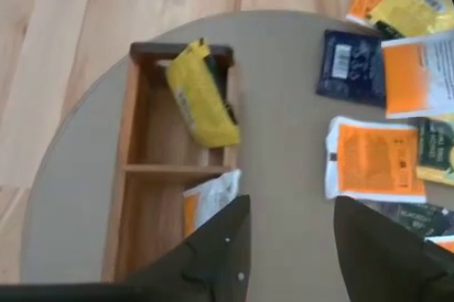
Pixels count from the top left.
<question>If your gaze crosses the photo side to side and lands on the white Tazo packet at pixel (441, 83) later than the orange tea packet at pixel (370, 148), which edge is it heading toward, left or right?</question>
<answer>right</answer>
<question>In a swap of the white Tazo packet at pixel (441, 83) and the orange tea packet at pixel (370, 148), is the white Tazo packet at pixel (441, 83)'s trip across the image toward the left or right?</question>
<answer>left</answer>
